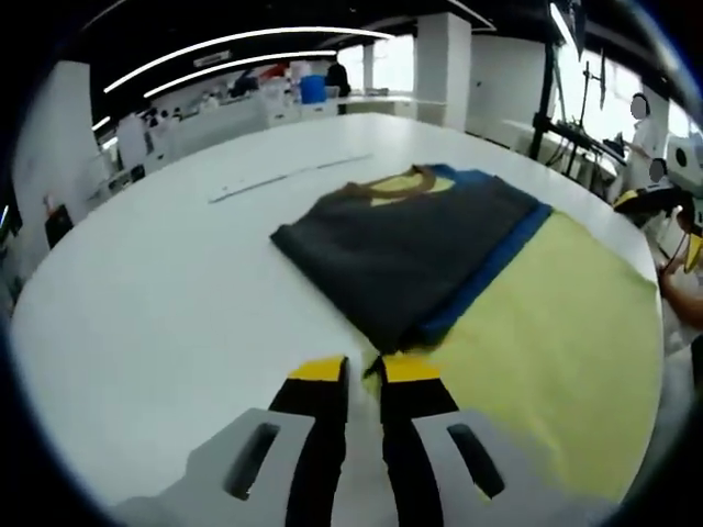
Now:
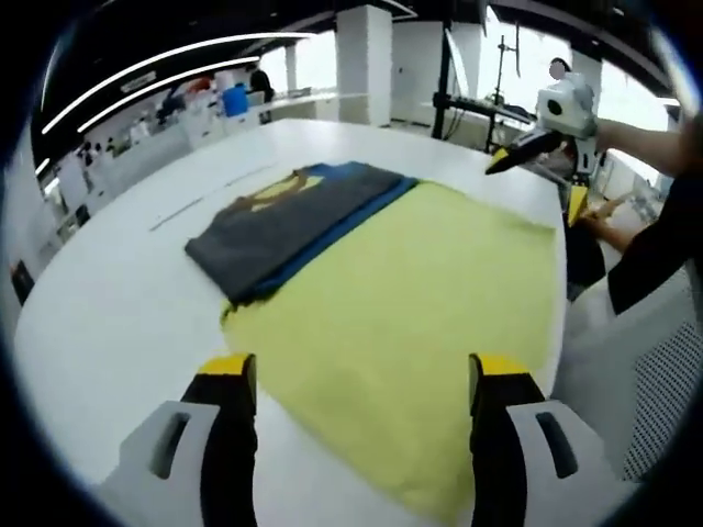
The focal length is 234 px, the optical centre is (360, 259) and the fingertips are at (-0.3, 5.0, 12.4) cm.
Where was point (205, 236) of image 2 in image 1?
[307, 225]
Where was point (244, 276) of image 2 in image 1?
[393, 300]
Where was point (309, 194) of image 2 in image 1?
[444, 199]
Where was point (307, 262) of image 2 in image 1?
[475, 297]
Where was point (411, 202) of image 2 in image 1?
[553, 234]
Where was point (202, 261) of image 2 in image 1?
[304, 260]
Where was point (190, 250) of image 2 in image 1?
[282, 240]
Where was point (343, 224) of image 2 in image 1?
[502, 249]
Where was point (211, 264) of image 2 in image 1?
[327, 267]
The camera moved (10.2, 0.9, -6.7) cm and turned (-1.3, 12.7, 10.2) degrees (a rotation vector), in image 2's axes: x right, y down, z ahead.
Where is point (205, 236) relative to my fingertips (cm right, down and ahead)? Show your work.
Match in image 1: (307, 225)
Lens distortion: too large to triangulate
Depth ≈ 26.5 cm
Right of the camera ≈ -21.0 cm
Down from the camera ≈ -3.2 cm
From the fingertips = (right, down, depth) - fingertips = (-21.0, -3.2, 26.5) - (-0.3, 5.0, 12.4) = (-20.7, -8.2, 14.1) cm
If I closed now, would that point be between the fingertips? no
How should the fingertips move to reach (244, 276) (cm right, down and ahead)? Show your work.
Match in image 1: (393, 300)
Lens distortion: too large to triangulate
Depth ≈ 21.2 cm
Right of the camera ≈ -11.6 cm
Down from the camera ≈ 1.6 cm
From the fingertips = (right, down, depth) - fingertips = (-11.6, 1.6, 21.2) - (-0.3, 5.0, 12.4) = (-11.3, -3.4, 8.8) cm
If I closed now, would that point be between the fingertips? no
